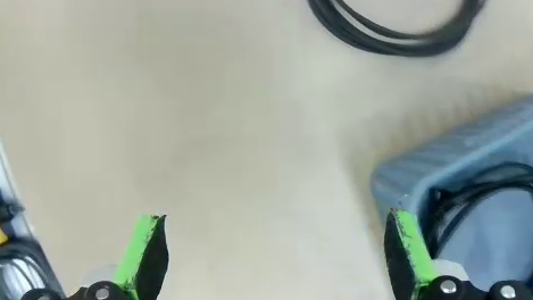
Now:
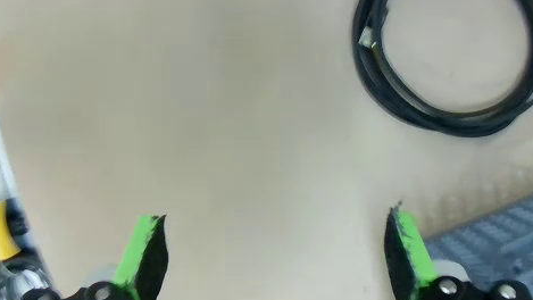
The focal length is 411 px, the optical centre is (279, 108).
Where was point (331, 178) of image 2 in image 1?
[296, 105]
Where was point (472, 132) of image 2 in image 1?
[426, 52]
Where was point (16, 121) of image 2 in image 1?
[0, 88]
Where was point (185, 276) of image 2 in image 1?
[168, 218]
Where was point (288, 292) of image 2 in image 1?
[268, 223]
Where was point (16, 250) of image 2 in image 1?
[3, 238]
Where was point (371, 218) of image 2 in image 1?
[338, 140]
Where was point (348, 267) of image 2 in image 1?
[323, 191]
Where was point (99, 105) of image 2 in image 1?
[78, 61]
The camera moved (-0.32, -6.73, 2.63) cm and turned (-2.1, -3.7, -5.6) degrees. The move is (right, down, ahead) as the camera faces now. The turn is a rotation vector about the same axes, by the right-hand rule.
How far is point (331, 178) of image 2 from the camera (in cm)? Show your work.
Match in image 1: (296, 105)
Lens distortion: small
Corrected for the turn = (296, 105) rotated by (2.1, 3.7, 5.6) degrees = (324, 93)
Parallax in y = 93 - 178 = -85 px
Pixels from centre = 93 - 108 = -15 px
Depth = (focal length · move down - pixels from centre · move ahead) / parallax = (411 · (-6.73) - (-15) · 2.63) / (-85) = (-2766.03 - (-39.45)) / (-85) = -2726.58 / (-85) = 32.1 cm
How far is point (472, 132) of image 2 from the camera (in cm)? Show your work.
Match in image 1: (426, 52)
Lens distortion: too large to triangulate
Depth by eye ≈ 30.2 cm
